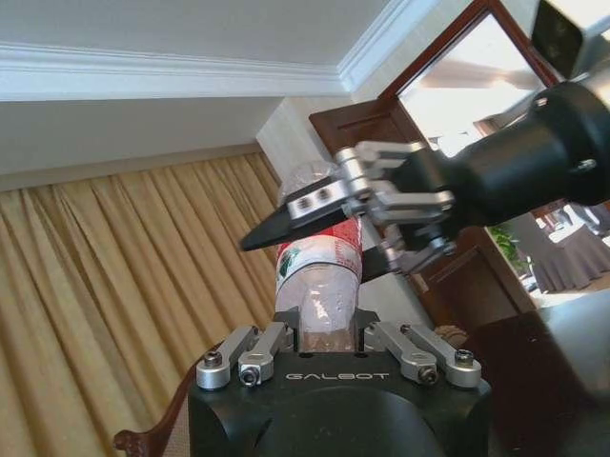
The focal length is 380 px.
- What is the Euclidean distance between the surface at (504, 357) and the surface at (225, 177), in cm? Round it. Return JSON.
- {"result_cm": 261}
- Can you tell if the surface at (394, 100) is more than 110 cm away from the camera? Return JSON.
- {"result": true}
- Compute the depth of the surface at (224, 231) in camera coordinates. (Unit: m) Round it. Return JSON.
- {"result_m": 2.74}
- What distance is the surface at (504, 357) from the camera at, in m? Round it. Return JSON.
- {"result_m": 0.64}
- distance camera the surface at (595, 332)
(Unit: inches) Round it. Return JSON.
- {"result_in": 22}
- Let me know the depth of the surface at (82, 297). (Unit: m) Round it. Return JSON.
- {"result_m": 1.99}
